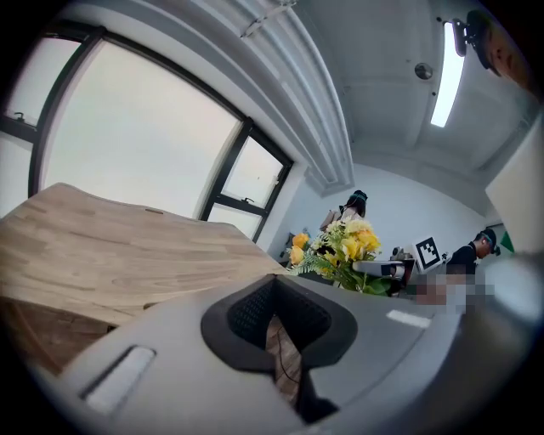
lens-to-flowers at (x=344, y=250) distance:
0.22 meters
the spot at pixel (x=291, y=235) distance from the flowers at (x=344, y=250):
1.95 meters
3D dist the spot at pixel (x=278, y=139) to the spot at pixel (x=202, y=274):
1.48 meters
